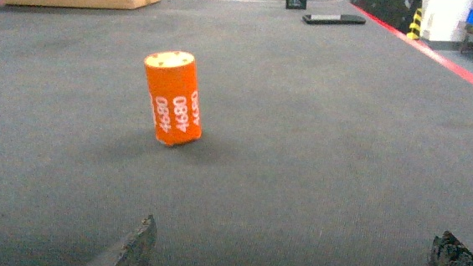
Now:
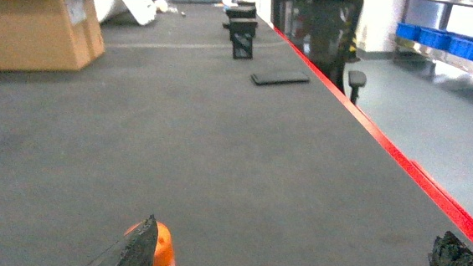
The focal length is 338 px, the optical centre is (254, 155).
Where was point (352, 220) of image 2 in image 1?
[403, 109]
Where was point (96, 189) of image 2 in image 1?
[133, 73]
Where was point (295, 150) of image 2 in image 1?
[343, 63]
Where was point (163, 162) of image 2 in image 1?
[202, 62]
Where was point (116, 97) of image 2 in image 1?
[165, 24]
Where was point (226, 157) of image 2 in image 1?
[268, 62]
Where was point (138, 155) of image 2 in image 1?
hidden
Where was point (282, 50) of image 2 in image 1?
[338, 5]
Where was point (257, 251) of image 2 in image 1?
[290, 119]
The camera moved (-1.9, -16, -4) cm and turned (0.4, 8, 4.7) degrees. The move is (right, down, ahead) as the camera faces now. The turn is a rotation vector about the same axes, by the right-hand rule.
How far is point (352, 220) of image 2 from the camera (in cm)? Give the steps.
Match in image 1: (403, 109)
Lens distortion: small
Without the rotation = (403, 109) rotated by (-0.4, -8, -4.7) degrees = (346, 104)
Shift in y = 104 - 220 = -116 px
Pixels from centre = 104 - 155 = -51 px
Depth = (focal length * move down - pixels from centre * move ahead) / shift = (338 * (-16) - (-51) * (-4)) / (-116) = (-5408 - 204) / (-116) = -5612 / (-116) = 48.4 cm
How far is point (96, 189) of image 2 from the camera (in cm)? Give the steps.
Match in image 1: (133, 73)
Lens distortion: small
Without the rotation = (133, 73) rotated by (-0.4, -8, -4.7) degrees = (70, 83)
Shift in y = 83 - 189 = -106 px
Pixels from centre = 83 - 155 = -72 px
Depth = (focal length * move down - pixels from centre * move ahead) / shift = (338 * (-16) - (-72) * (-4)) / (-106) = (-5408 - 288) / (-106) = -5696 / (-106) = 53.7 cm
